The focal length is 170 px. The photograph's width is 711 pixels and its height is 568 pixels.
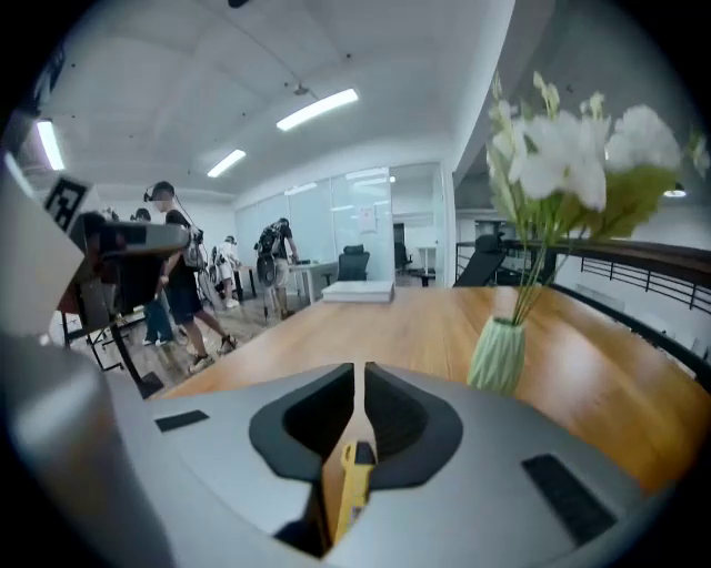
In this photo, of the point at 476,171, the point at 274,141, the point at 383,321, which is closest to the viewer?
the point at 383,321

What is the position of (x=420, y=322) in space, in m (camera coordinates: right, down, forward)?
(0.176, 0.110, 0.445)

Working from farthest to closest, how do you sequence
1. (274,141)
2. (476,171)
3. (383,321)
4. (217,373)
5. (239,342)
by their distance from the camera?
(476,171) > (274,141) > (239,342) > (383,321) > (217,373)

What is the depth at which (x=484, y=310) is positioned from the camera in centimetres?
46.3

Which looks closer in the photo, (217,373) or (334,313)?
(217,373)

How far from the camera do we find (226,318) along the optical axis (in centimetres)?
270.2

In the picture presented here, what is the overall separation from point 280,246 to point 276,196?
221.4cm

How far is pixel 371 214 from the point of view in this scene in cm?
296.4

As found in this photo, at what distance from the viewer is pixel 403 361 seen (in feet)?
1.000

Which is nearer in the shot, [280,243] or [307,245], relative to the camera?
[280,243]

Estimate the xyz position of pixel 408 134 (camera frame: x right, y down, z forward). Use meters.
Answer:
(0.900, -2.624, 2.335)

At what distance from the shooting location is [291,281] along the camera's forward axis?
4052 mm

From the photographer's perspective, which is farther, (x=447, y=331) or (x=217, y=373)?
(x=447, y=331)

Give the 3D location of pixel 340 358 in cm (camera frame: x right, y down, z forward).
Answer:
(-3.5, 15.8, 33.0)

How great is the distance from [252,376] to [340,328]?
24.5 cm

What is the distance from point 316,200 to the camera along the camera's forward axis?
326.4cm

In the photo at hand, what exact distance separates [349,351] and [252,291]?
483.9cm

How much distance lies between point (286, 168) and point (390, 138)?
2413 mm

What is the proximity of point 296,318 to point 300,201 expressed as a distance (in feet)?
11.811

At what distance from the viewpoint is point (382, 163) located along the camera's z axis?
2643 millimetres

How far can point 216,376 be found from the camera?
0.260 meters

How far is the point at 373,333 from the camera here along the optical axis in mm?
414

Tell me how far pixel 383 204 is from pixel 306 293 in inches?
102.62
